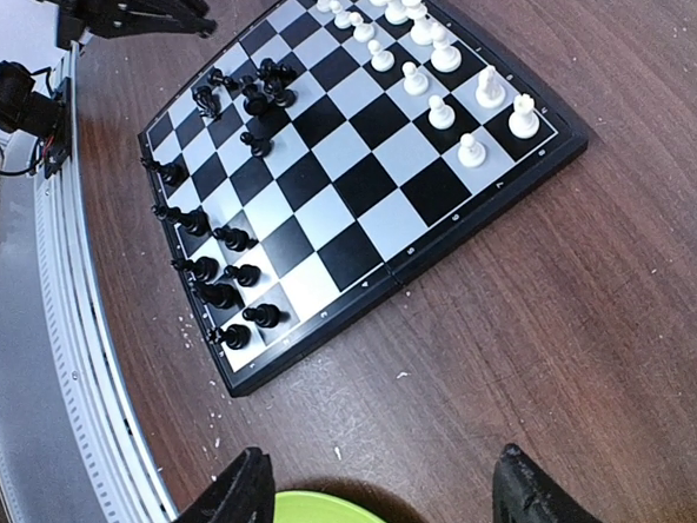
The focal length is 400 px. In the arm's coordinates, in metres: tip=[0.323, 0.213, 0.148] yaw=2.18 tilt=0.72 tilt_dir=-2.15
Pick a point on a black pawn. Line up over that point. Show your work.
Black pawn: at (265, 315)
Where the gripper would land: (454, 400)
Gap right in the picture ≈ -0.112 m
Gap up in the picture ≈ 0.053 m
Picture right, in the arm's axes = (cos(yaw), sin(yaw)) = (cos(2.18), sin(2.18)) = (-0.572, 0.820)
Picture up, in the arm's axes = (-sin(yaw), cos(yaw)) = (-0.820, -0.572)
Move = gap right · picture right + gap up · picture up = -0.112 · (-0.572, 0.820) + 0.053 · (-0.820, -0.572) = (0.021, -0.122) m
Target = tip + move = (0.323, 0.213) + (0.021, -0.122) = (0.344, 0.091) m
Length of the move = √(0.021² + (-0.122)²) = 0.124 m
Lined up already (within 0.02 m)? 0.124 ≥ 0.02, so no
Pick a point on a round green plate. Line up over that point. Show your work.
Round green plate: at (304, 515)
Where the gripper would land: (454, 400)
Gap right in the picture ≈ -0.099 m
Gap up in the picture ≈ -0.084 m
Picture right, in the arm's axes = (cos(yaw), sin(yaw)) = (cos(2.18), sin(2.18)) = (-0.572, 0.820)
Picture up, in the arm's axes = (-sin(yaw), cos(yaw)) = (-0.820, -0.572)
Move = gap right · picture right + gap up · picture up = -0.099 · (-0.572, 0.820) + (-0.084) · (-0.820, -0.572) = (0.126, -0.033) m
Target = tip + move = (0.323, 0.213) + (0.126, -0.033) = (0.449, 0.180) m
Length of the move = √(0.126² + (-0.033)²) = 0.130 m
Lined up already (within 0.02 m)? 0.130 ≥ 0.02, so no
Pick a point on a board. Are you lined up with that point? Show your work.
Board: at (362, 197)
Where the gripper would land: (454, 400)
Gap right in the picture ≈ -0.048 m
Gap up in the picture ≈ 0.122 m
Picture right, in the arm's axes = (cos(yaw), sin(yaw)) = (cos(2.18), sin(2.18)) = (-0.572, 0.820)
Picture up, in the arm's axes = (-sin(yaw), cos(yaw)) = (-0.820, -0.572)
Move = gap right · picture right + gap up · picture up = -0.048 · (-0.572, 0.820) + 0.122 · (-0.820, -0.572) = (-0.073, -0.109) m
Target = tip + move = (0.323, 0.213) + (-0.073, -0.109) = (0.250, 0.104) m
Length of the move = √((-0.073)² + (-0.109)²) = 0.131 m
Lined up (within 0.02 m)? 0.131 ≥ 0.02, so no
